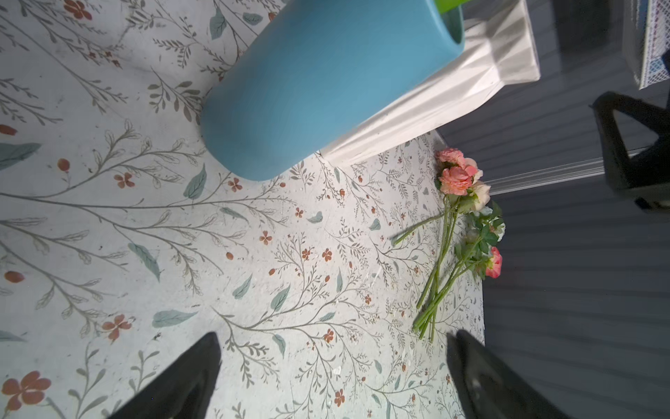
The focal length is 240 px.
Q1. Which would a vertical shutter slit moving right-to-left across the frame expose last, the white vase seen at (496,61) or the blue vase seen at (338,56)?
A1. The blue vase

Q2. If a cover slid in from the right edge of the image, would the white vase seen at (496,61) be hidden before or after the blue vase seen at (338,56)?
A2. Before

